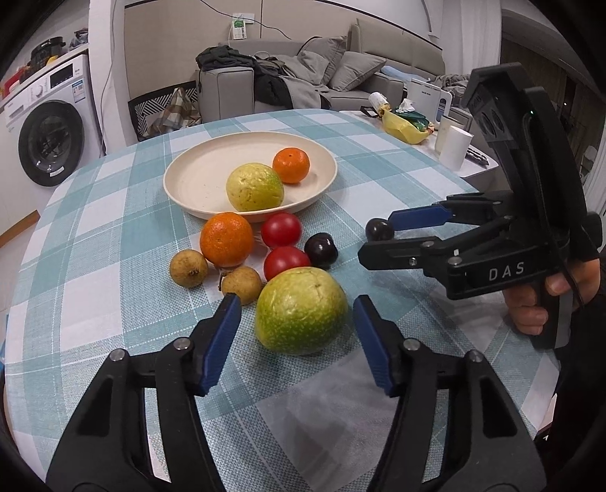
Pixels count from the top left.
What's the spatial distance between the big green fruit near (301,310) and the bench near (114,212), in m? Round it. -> 0.26 metres
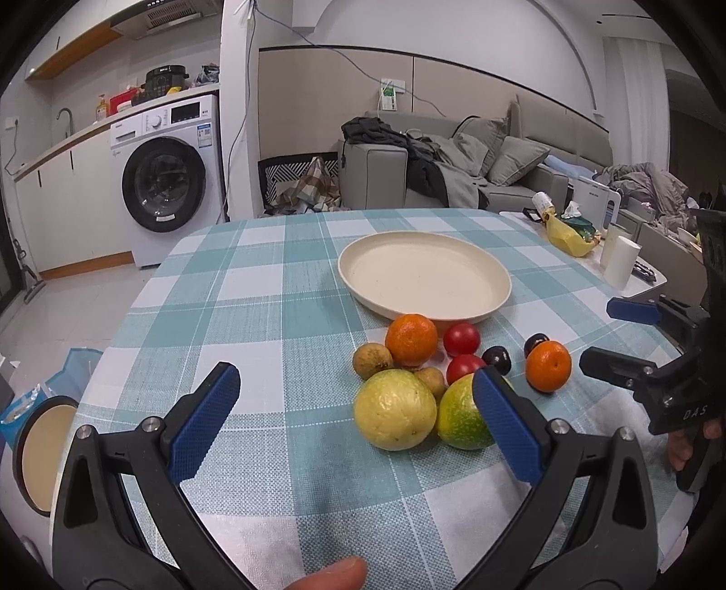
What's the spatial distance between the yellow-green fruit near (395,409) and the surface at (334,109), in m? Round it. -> 1.87 metres
